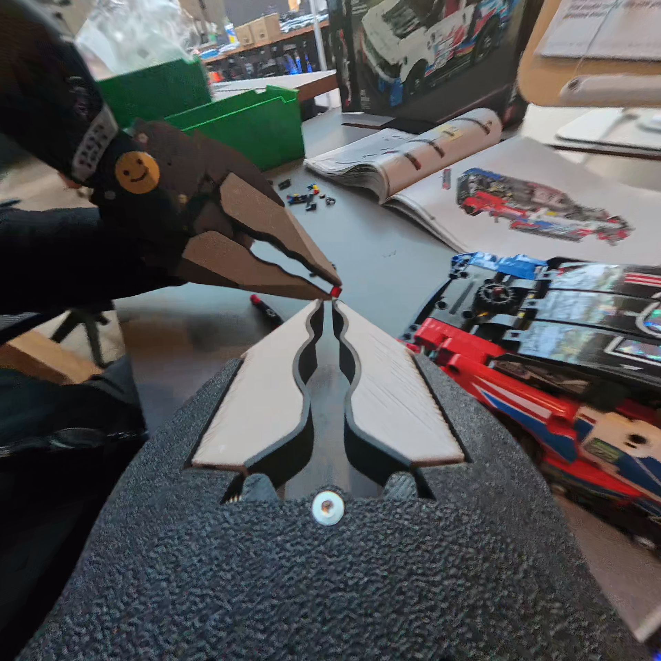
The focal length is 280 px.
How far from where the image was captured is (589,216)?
27.3 centimetres

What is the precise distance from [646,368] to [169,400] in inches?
11.35

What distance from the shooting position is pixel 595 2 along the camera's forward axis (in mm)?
297

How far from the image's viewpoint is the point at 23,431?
19.6cm

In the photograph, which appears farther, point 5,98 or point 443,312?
point 443,312

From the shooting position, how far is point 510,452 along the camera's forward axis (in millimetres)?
66

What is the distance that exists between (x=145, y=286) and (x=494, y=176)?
16.00 inches

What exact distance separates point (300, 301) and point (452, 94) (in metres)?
0.507

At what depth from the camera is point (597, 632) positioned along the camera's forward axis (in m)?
0.041

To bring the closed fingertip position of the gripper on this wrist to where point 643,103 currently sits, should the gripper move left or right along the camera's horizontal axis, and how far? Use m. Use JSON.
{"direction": "right", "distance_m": 0.321}

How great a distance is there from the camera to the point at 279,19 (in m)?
2.629

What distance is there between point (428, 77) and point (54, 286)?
2.180 feet

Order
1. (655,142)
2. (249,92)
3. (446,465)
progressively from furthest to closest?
(249,92) > (655,142) > (446,465)

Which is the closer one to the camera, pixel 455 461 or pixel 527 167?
pixel 455 461

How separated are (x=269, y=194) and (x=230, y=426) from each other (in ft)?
0.527

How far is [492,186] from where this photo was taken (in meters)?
0.316

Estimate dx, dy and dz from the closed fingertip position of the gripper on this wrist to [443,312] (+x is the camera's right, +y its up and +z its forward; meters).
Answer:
(0.069, -0.003, 0.016)

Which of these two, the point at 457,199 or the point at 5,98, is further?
the point at 457,199

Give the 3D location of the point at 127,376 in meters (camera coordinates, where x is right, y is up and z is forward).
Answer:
(-0.298, -0.067, 0.408)

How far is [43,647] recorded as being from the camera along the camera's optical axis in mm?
40

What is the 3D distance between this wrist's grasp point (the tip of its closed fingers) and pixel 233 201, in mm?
98

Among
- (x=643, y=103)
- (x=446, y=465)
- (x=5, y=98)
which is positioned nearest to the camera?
(x=446, y=465)

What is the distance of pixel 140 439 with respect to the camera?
23.4cm

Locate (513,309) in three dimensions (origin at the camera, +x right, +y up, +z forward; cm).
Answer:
(10.4, 1.2, 15.8)

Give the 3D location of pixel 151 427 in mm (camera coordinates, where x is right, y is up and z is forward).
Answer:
(-141, -76, 218)

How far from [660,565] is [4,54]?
1.028ft

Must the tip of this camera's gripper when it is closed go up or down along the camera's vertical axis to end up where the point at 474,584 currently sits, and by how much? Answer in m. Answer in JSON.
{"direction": "down", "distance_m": 0.053}
